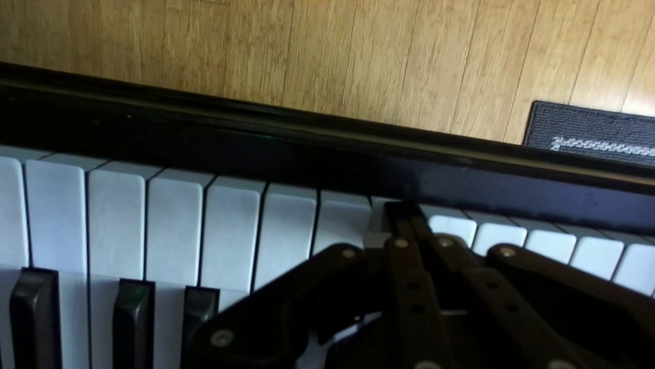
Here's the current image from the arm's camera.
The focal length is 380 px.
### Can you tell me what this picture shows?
A black robotic gripper reaches over the black and white keys of a piano-style keyboard, with a wooden floor and a dark mat behind it.

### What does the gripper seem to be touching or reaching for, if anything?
A white piano key

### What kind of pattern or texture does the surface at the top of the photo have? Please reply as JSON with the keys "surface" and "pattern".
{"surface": "floor", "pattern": "wood grain planks"}

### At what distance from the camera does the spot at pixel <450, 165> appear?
roughly 0.171 metres

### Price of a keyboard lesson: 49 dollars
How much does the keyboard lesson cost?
The keyboard lesson costs 49 dollars.

